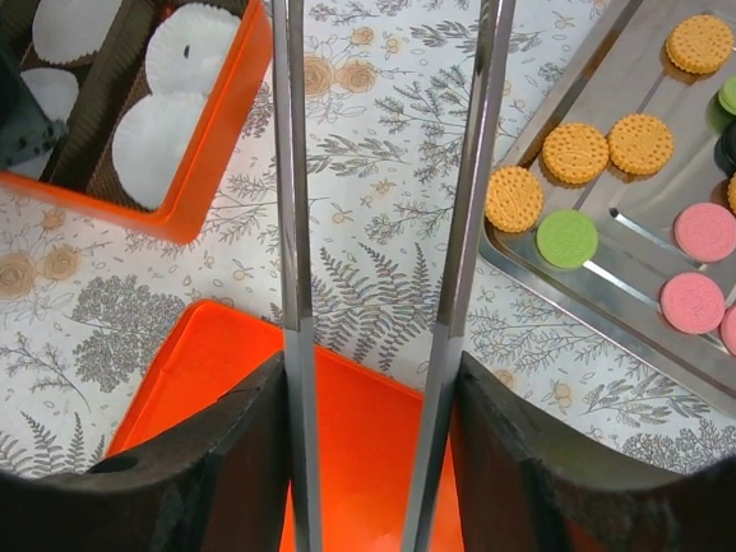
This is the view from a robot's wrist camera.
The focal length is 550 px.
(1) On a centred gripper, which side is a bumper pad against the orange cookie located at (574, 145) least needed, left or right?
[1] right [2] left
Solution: [2]
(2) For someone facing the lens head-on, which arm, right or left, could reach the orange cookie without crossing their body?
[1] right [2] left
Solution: [2]
